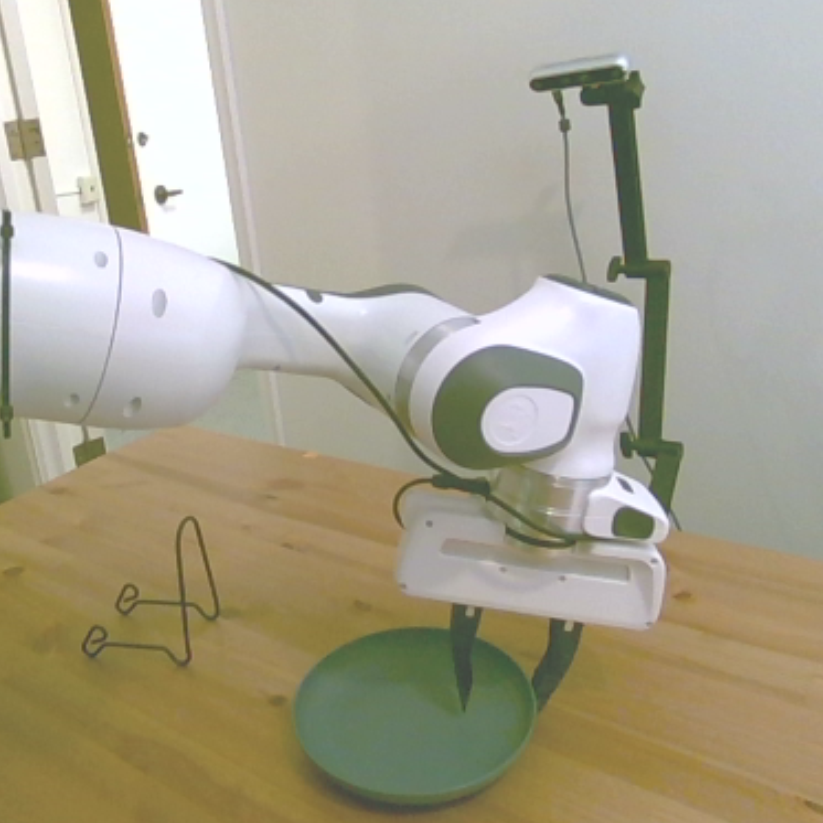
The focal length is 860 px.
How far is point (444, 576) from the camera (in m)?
0.642
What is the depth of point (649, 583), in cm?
62.8
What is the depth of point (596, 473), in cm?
59.3
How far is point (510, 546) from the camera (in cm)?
63.5
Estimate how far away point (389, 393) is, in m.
0.587
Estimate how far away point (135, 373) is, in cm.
42.7
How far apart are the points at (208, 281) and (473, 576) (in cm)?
33.2
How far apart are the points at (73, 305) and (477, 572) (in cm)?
38.1
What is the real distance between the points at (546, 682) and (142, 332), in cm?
45.7
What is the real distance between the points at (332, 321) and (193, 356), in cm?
18.9
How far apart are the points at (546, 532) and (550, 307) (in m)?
0.160
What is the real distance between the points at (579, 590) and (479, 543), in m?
0.081
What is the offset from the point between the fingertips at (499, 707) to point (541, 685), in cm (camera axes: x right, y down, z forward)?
3.2, -1.9, -0.3
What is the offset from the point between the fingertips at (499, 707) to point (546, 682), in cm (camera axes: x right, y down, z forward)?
3.3, -2.5, -1.4
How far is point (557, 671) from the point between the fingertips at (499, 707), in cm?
5.9
